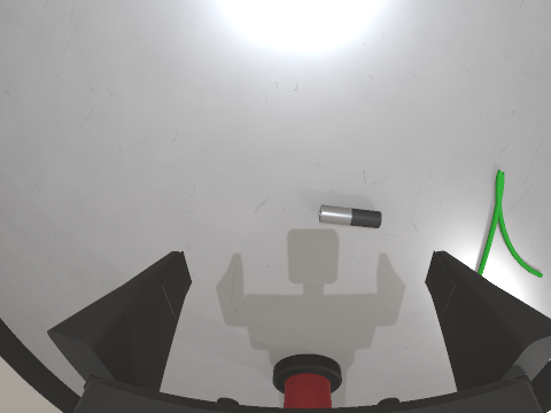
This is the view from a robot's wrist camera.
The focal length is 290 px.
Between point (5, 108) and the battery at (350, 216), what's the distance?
Approximately 0.395 m.
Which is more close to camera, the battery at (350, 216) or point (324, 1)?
Point (324, 1).
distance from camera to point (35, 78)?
Approximately 0.206 m.
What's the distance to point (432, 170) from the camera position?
Approximately 0.213 m.
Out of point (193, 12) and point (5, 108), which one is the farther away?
Point (5, 108).
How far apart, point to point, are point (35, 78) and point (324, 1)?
Approximately 0.284 m.
